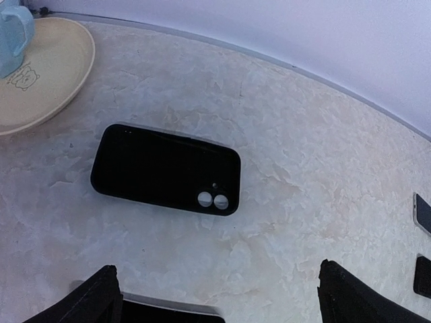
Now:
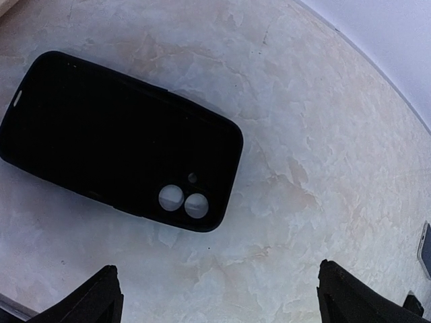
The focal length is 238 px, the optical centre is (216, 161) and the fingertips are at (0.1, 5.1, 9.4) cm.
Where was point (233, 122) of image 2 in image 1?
[231, 149]
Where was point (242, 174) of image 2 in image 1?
[244, 180]
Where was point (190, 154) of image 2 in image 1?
[210, 172]
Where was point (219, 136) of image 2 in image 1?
[225, 159]
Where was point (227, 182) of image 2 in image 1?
[236, 183]
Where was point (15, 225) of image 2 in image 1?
[107, 232]
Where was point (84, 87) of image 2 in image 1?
[140, 144]
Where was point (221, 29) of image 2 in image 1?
[211, 94]
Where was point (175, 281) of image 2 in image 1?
[217, 252]
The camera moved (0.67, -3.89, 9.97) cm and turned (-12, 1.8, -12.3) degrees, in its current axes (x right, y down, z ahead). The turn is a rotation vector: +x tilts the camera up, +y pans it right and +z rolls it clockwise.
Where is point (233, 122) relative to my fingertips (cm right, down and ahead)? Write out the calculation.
In image 1: (231, 149)
Lens distortion: small
Corrected for the turn = (231, 149) rotated by (12, -1.8, 12.3) degrees = (232, 101)
Disparity in y = 101 - 122 = -21 px
Pixels from centre = 101 - 161 = -60 px
Depth = (focal length * move down - pixels from centre * move ahead) / disparity = (238 * (-3.89) - (-60) * 9.97) / (-21) = (-925.82 - (-598.2)) / (-21) = -327.62 / (-21) = 15.6 cm
Right of the camera = (x - centre x) * depth / focal length = (233 - 216) * 15.6 / 238 = 1.1 cm
Down from the camera = (y - centre y) * depth / focal length = (122 - 161) * 15.6 / 238 = -2.6 cm
Offset = (right, down, depth) - fingertips = (1.1, -2.6, 15.6) - (0.1, 5.1, 9.4) = (1.0, -7.7, 6.2) cm
Between the fingers? no
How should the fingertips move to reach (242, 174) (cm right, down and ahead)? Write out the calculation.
In image 1: (244, 180)
Lens distortion: small
Corrected for the turn = (244, 180) rotated by (12, -1.8, 12.3) degrees = (237, 135)
Disparity in y = 135 - 174 = -39 px
Pixels from centre = 135 - 161 = -26 px
Depth = (focal length * move down - pixels from centre * move ahead) / disparity = (238 * (-3.89) - (-26) * 9.97) / (-39) = (-925.82 - (-259.22)) / (-39) = -666.6 / (-39) = 17.1 cm
Right of the camera = (x - centre x) * depth / focal length = (242 - 216) * 17.1 / 238 = 1.9 cm
Down from the camera = (y - centre y) * depth / focal length = (174 - 161) * 17.1 / 238 = 0.9 cm
Offset = (right, down, depth) - fingertips = (1.9, 0.9, 17.1) - (0.1, 5.1, 9.4) = (1.8, -4.2, 7.7) cm
Between the fingers? no
